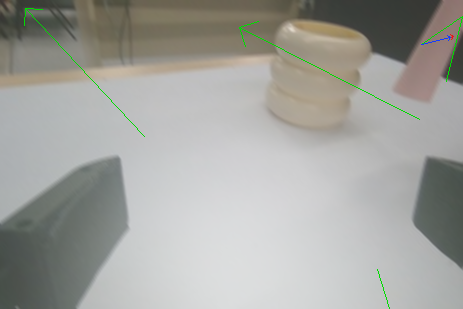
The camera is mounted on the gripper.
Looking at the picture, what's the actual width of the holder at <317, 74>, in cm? 9.8 cm
